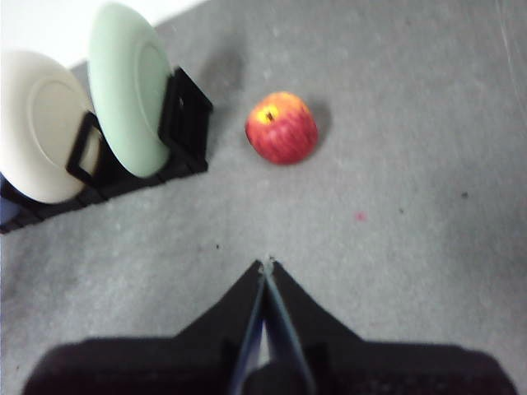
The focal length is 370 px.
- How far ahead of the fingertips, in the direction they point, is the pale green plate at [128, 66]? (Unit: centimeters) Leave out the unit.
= 28
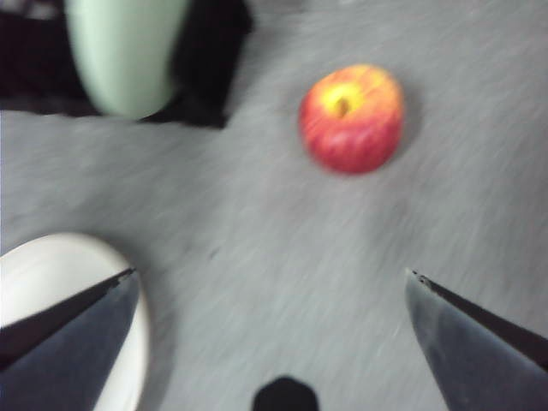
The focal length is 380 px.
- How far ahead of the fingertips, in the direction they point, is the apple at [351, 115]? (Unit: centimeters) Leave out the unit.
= 14
